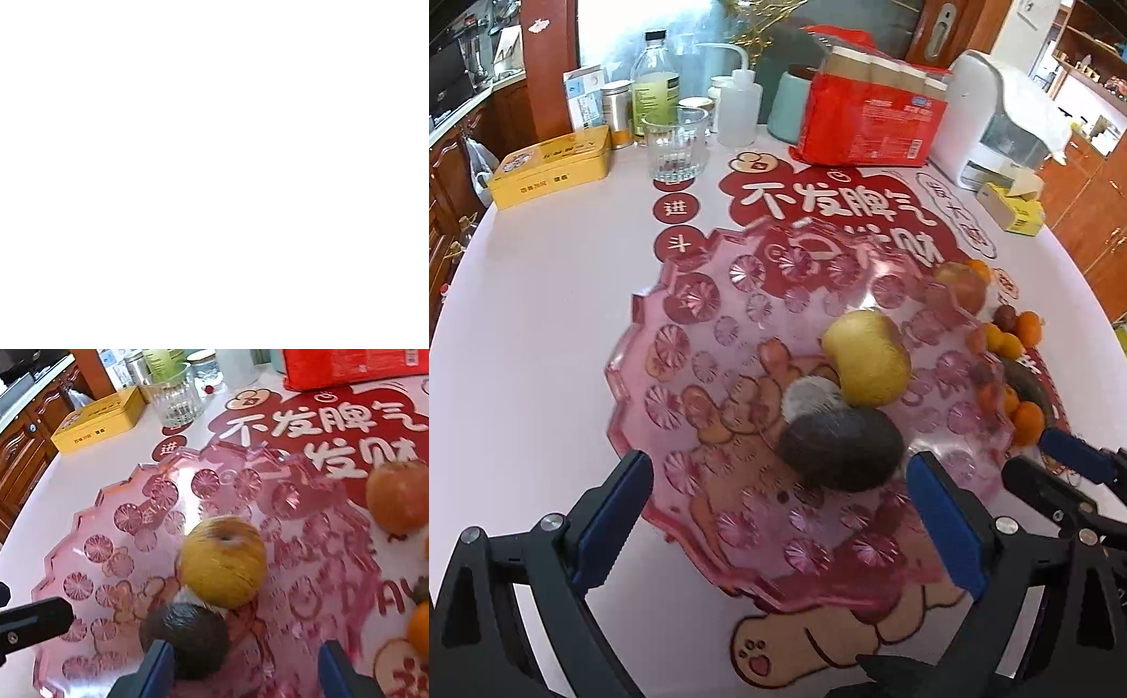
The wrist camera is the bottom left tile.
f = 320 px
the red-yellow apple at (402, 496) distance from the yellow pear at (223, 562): 6.1 in
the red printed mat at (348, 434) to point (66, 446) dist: 20.4 in
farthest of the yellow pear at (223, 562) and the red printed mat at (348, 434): the red printed mat
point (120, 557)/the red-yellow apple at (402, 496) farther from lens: point (120, 557)
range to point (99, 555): 11.7 in
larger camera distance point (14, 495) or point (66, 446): point (14, 495)
